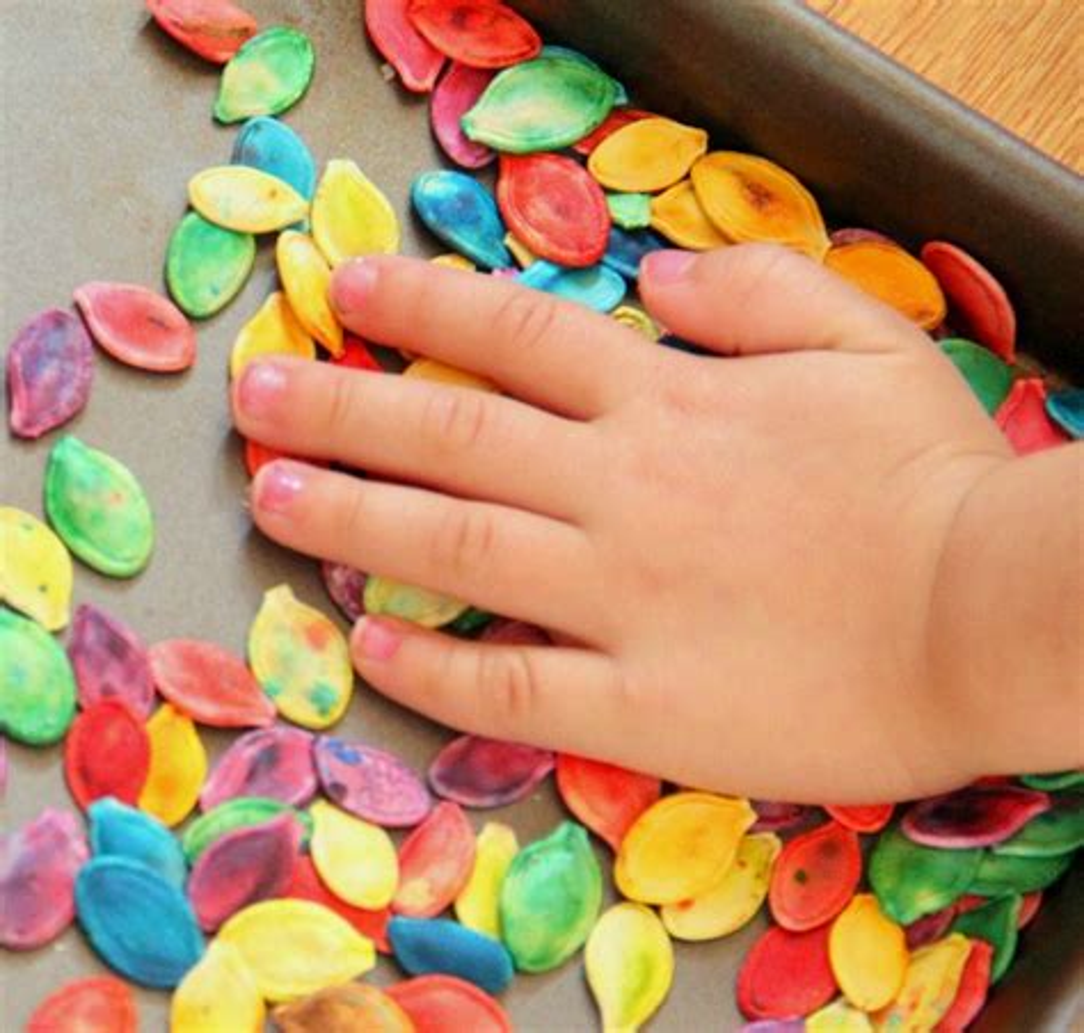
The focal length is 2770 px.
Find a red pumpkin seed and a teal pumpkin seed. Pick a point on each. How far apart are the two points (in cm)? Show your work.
Red pumpkin seed: at (815, 876), depth ≈ 40.1 cm
Teal pumpkin seed: at (550, 899), depth ≈ 38.8 cm
Offset across the image ≈ 3.9 cm
Depth offset = 40.1 − 38.8 = 1.3 cm
Distance = √(offset across the image² + depth offset²) = √(3.9² + 1.3²) = 4.1 cm
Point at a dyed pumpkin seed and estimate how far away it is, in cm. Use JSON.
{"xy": [296, 947], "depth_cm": 37.6}
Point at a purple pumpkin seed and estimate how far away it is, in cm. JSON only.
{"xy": [973, 817], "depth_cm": 40.4}
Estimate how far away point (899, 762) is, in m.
0.39
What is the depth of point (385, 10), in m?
0.43
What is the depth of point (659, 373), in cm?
40.4
